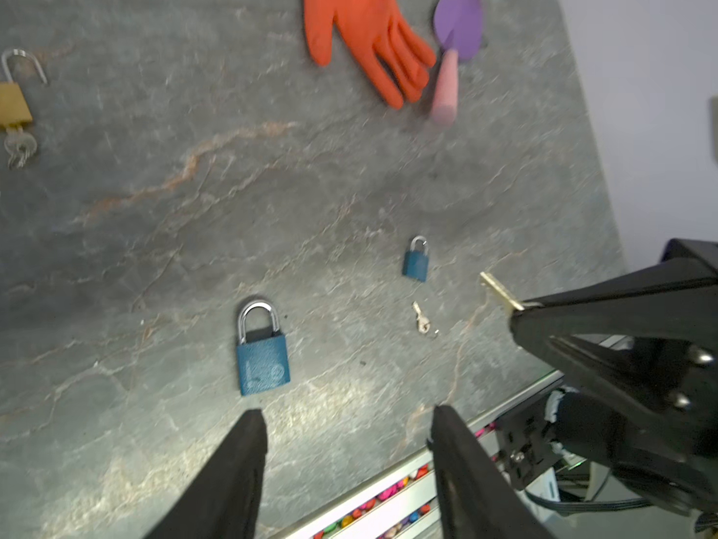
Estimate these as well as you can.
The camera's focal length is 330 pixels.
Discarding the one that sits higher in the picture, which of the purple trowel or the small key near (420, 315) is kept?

the small key

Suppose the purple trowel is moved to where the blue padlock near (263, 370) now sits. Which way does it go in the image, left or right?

left

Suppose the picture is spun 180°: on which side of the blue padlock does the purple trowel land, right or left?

left

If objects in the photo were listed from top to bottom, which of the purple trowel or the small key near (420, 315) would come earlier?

the purple trowel

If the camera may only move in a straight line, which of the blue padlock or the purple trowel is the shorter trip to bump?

the blue padlock

